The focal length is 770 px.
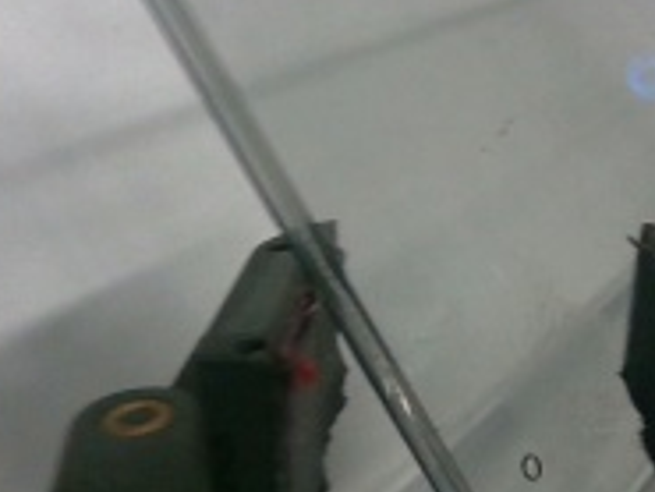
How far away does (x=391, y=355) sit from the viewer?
0.136m

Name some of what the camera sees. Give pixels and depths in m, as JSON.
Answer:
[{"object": "lid", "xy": [515, 72], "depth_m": 0.200}]

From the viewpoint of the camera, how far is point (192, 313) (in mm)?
132

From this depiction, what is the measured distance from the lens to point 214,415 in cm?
7.4

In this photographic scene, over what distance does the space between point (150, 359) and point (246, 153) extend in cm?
4.2

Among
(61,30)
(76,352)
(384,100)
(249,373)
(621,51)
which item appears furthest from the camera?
(621,51)

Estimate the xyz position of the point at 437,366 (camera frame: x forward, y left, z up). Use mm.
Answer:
(142, -21, -23)

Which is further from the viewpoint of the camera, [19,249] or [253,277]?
[19,249]

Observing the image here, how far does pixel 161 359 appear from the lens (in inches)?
4.97

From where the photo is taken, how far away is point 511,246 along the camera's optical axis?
6.66 inches

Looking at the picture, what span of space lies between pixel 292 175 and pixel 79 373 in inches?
2.10

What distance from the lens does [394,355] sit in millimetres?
137

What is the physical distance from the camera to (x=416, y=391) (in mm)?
135

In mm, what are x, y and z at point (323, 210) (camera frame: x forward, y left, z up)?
(149, 0, 7)

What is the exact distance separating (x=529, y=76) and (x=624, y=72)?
0.042 m

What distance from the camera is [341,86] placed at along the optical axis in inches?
6.67

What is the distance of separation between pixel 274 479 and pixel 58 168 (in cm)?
8.0

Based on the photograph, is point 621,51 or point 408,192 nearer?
point 408,192
